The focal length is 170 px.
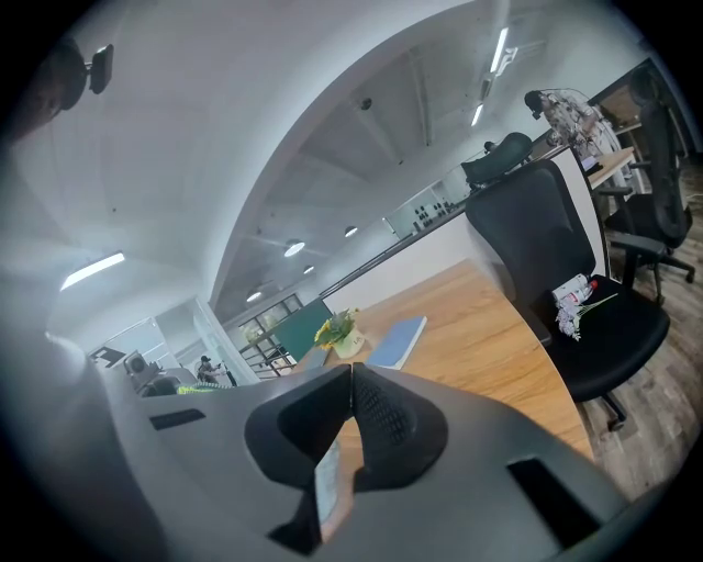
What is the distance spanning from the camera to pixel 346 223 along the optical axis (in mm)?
5475

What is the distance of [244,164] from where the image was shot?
47.46 inches

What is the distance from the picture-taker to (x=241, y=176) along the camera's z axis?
1.277m

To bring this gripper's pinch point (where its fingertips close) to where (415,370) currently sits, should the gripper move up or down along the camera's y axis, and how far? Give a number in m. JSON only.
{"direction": "down", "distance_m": 0.154}

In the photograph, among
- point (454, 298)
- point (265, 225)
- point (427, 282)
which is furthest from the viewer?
point (265, 225)

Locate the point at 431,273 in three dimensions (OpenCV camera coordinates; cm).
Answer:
(41.7, -3.9, 82.7)

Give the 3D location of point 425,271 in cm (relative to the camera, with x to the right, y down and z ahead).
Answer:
(39.0, -5.1, 83.6)

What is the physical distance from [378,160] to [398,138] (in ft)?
2.675

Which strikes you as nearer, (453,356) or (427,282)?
(453,356)

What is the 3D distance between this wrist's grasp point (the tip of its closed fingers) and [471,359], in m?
0.306

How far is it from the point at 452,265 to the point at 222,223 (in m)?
2.368

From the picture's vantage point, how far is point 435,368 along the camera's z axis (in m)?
0.311

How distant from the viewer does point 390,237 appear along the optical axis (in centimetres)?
554.4

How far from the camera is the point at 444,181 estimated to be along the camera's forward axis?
4543 millimetres

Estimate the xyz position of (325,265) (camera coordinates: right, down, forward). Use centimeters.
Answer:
(-90.7, -55.0, 555.6)

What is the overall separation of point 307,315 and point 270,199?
3.238 m

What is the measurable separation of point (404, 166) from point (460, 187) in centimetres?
196.1

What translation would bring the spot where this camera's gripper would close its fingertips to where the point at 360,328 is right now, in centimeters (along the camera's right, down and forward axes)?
(4.9, 18.3, 69.6)

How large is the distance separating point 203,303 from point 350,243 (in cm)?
461.8

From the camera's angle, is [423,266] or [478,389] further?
[423,266]

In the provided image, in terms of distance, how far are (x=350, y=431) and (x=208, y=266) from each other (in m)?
3.145

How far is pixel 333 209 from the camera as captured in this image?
15.778 ft

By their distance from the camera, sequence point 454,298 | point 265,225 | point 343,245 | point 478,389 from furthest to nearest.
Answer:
1. point 343,245
2. point 265,225
3. point 454,298
4. point 478,389

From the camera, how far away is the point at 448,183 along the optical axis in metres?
4.515

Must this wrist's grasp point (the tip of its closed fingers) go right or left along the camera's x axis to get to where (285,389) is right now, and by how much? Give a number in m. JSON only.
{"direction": "left", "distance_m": 0.026}

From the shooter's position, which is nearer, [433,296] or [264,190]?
[433,296]

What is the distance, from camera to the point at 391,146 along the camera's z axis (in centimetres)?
371.3
